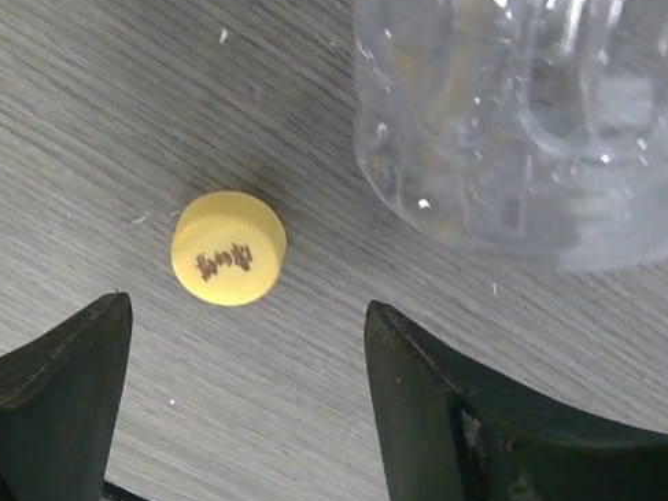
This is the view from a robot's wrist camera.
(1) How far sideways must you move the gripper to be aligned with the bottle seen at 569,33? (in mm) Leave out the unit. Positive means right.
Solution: +44
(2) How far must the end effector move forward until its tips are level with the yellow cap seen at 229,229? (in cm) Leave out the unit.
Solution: 1.6
